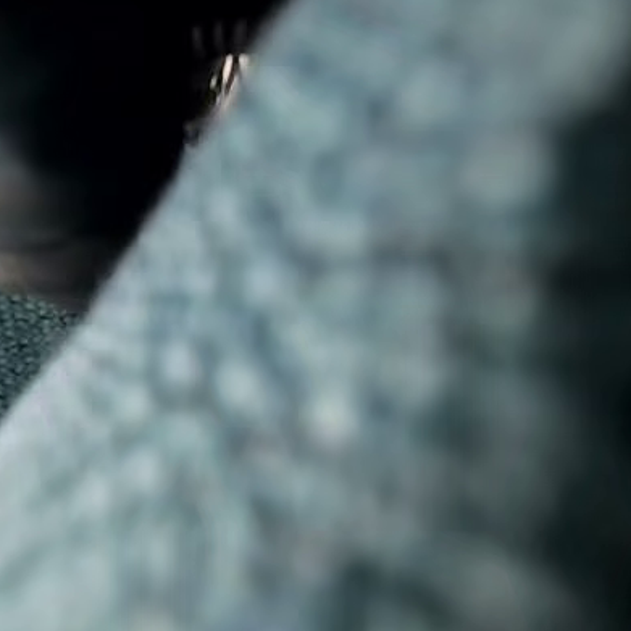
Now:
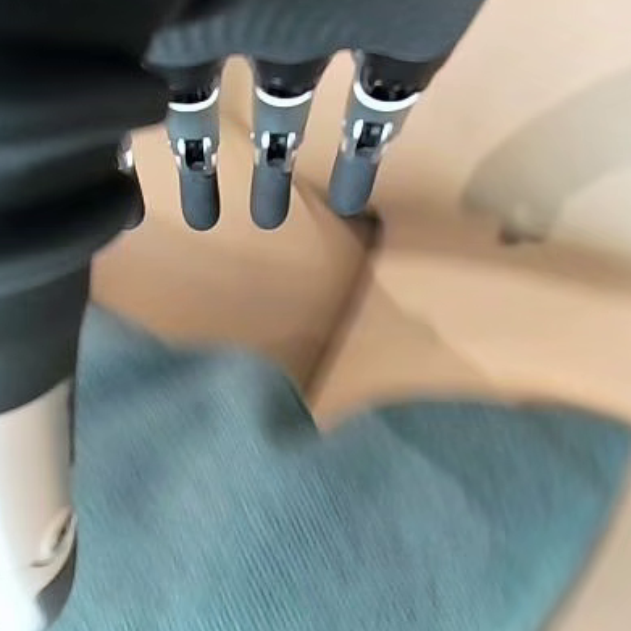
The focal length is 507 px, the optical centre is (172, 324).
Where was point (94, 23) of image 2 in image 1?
on the gripper
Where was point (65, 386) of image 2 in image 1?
moved
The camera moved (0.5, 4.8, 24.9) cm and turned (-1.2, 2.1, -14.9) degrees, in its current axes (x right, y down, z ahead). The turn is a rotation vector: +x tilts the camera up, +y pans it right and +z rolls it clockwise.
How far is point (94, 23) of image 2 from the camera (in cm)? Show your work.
Match in image 1: it moves with the camera, so can't triangulate
Depth by eye: about 4.4 cm
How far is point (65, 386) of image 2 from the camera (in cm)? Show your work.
Match in image 1: it moved, so can't triangulate
Depth by eye: about 5.4 cm
